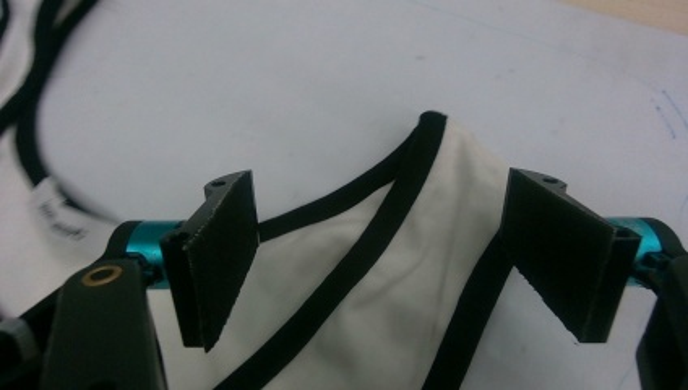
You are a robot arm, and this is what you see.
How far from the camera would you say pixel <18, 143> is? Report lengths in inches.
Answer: about 6.4in
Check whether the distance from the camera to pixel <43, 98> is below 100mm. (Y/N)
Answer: N
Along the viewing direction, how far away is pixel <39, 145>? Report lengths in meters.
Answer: about 0.161m
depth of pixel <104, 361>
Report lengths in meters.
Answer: about 0.043m
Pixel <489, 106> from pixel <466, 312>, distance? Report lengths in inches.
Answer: about 3.1in
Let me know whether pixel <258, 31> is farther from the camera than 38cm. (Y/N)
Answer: N
